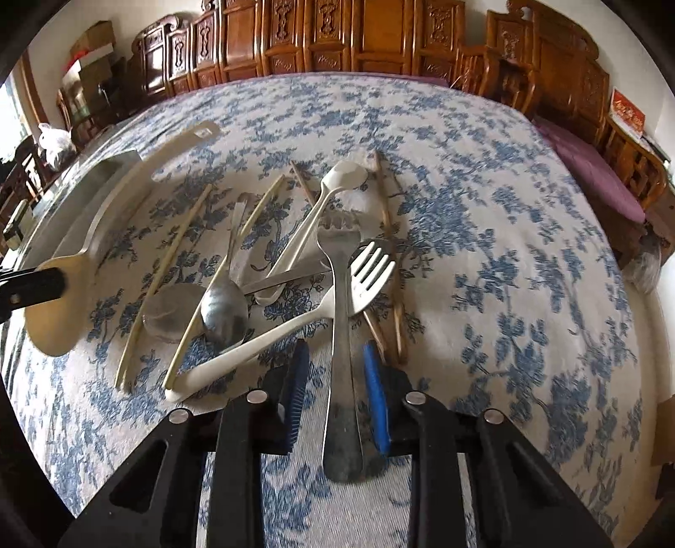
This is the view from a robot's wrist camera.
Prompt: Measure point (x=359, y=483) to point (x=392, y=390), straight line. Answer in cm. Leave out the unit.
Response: 6.0

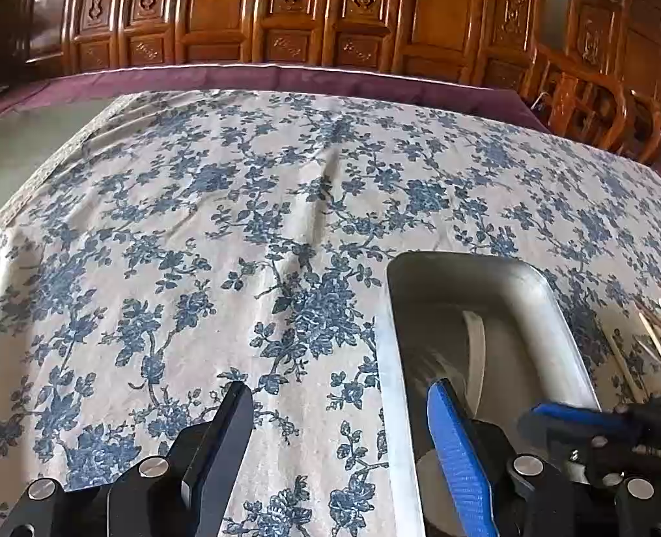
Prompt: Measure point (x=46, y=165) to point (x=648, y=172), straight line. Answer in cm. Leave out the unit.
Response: 105.8

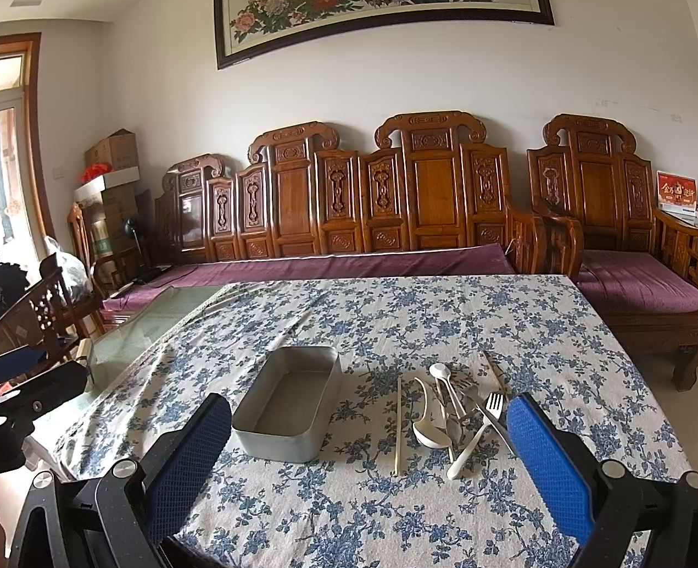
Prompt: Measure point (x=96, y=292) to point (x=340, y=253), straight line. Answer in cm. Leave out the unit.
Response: 148.1

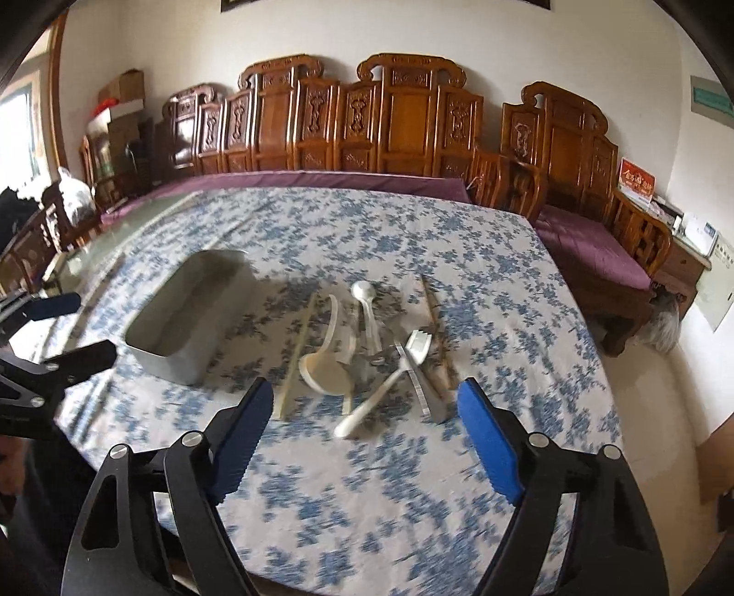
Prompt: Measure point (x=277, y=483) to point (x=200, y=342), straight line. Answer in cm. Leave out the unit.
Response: 17.4

